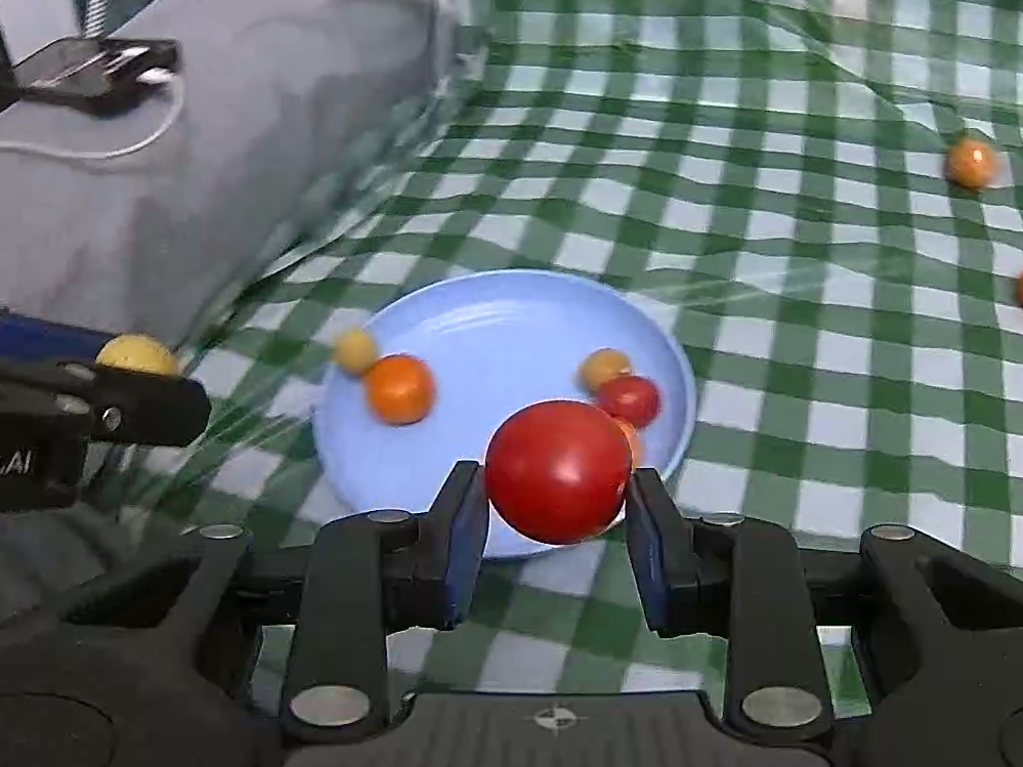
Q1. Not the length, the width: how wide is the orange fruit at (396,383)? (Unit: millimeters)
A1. About 37 mm

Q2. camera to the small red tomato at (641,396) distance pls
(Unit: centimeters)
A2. About 39.3 cm

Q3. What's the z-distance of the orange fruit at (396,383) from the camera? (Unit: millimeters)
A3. About 399 mm

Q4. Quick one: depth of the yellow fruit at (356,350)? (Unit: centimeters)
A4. About 40.7 cm

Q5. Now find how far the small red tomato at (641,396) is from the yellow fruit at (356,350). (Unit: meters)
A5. About 0.155 m

